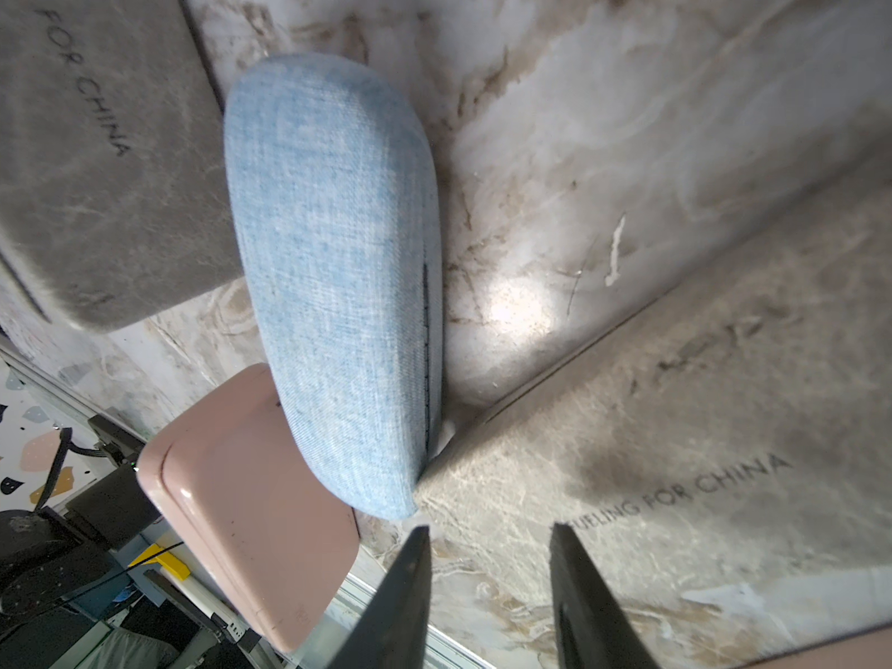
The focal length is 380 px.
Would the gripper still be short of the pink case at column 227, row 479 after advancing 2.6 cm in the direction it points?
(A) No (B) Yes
B
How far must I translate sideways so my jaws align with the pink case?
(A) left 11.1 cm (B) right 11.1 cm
A
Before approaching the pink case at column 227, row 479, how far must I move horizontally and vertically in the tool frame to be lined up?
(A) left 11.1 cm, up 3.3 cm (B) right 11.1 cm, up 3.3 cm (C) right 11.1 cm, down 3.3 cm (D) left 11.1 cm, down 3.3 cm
D
